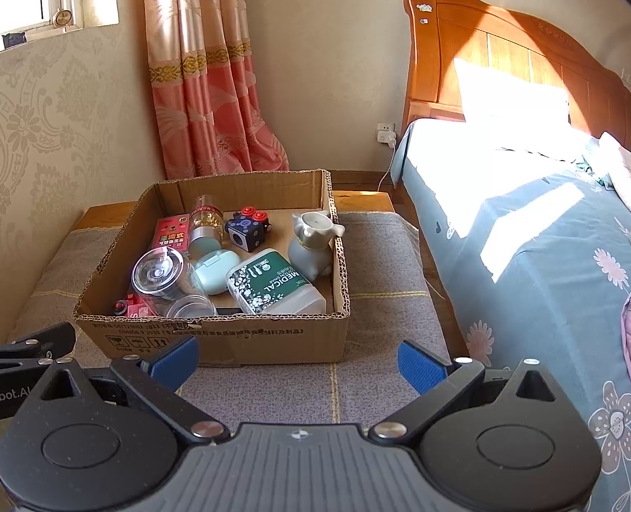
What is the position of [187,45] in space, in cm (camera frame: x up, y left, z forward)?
(57.4, 33.2, 64.1)

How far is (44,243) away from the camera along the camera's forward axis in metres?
0.372

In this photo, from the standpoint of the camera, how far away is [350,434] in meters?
0.055

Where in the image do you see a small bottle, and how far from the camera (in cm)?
(205, 224), 35.1 cm

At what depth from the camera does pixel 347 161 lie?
60.86 inches

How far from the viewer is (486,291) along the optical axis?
70.1 cm

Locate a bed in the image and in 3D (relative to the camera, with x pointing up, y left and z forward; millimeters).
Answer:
[539,241], at (42, -549, 614)

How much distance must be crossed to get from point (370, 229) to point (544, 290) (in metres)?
0.408

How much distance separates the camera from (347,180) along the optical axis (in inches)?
62.62

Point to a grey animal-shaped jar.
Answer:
(312,245)

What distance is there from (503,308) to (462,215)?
32.4 cm

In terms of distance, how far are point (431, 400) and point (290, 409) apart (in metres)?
0.220

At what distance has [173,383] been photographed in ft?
0.324

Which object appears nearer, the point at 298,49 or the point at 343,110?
the point at 298,49

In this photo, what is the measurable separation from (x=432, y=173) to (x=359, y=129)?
1.806ft

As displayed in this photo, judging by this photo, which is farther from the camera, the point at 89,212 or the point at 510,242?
the point at 510,242

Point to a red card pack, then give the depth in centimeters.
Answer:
[171, 232], 38.9 centimeters

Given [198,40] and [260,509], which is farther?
[198,40]

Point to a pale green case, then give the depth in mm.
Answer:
(216, 270), 320 mm

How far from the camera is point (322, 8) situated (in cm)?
102.1

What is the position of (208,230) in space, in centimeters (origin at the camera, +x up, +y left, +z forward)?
(3.0, 12.4, 34.6)

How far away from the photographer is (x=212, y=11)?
2.220 ft

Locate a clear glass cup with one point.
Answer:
(158,272)
